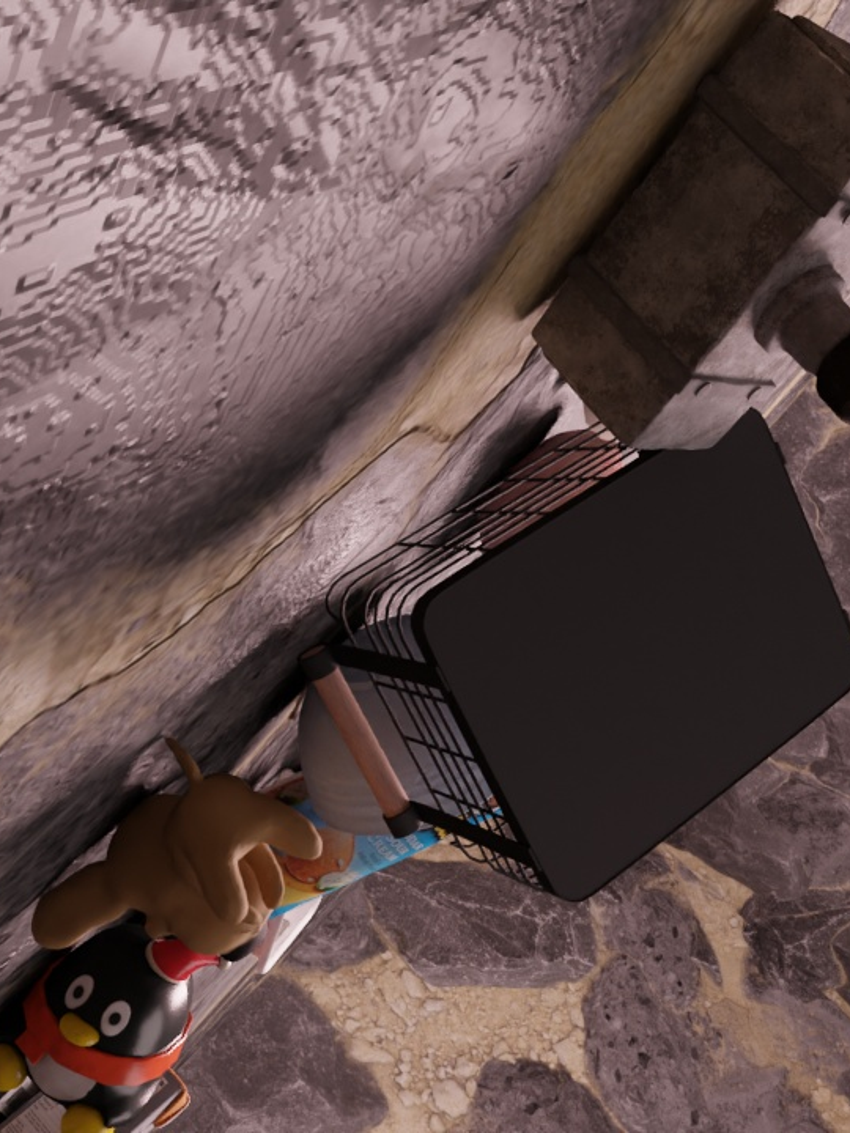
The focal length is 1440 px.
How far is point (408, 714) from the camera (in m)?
0.784
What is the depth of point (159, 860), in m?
0.638
